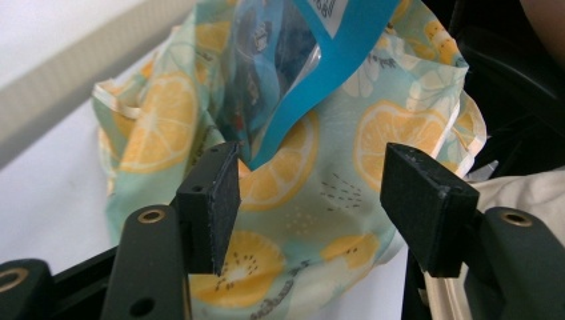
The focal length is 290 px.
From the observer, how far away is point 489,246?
62 millimetres

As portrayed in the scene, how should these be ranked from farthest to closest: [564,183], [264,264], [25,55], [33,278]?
[564,183] → [25,55] → [264,264] → [33,278]

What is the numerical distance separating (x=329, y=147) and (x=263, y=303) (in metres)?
0.078

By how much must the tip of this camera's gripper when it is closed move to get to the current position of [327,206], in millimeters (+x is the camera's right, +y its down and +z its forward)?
(10, 15, 19)

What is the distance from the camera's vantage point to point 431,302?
248 mm

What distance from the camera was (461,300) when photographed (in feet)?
0.785

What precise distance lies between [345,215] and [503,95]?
1.384 ft

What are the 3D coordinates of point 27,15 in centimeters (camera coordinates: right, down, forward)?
(-18.8, -10.7, 21.3)

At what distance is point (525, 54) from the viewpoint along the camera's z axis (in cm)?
40.2

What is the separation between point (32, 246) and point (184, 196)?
137 millimetres

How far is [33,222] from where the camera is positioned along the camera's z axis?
0.155 metres

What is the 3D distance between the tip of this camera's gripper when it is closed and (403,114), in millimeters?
59

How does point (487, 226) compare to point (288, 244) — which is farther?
point (288, 244)

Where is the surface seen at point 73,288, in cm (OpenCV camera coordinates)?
(-4.4, 2.8, 6.1)

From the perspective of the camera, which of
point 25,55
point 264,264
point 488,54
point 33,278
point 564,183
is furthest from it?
point 488,54

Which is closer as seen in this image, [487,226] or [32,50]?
[487,226]

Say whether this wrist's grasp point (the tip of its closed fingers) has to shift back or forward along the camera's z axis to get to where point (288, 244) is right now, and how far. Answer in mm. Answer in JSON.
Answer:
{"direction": "forward", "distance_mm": 23}

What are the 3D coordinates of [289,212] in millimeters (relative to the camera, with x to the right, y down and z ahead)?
(4, 25, 133)

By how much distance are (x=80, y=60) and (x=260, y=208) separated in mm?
163

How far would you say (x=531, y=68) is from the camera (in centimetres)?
38.3

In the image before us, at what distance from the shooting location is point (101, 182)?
178 mm

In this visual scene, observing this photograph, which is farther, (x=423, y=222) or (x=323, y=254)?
(x=323, y=254)

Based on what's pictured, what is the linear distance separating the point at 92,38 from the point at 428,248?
222 mm

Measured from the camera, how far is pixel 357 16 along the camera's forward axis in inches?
3.11

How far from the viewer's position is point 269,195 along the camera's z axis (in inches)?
4.94

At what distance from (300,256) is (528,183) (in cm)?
29.3

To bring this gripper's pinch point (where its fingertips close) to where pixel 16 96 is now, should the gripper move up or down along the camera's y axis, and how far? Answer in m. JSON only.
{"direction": "up", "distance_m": 0.041}
